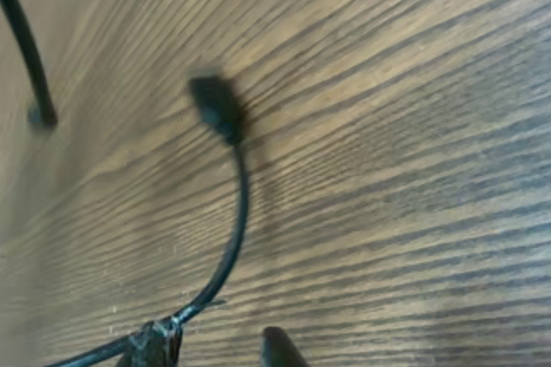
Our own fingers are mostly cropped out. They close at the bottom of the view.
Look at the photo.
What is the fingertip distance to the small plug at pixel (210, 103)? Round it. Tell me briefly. My estimate: 0.14 m.
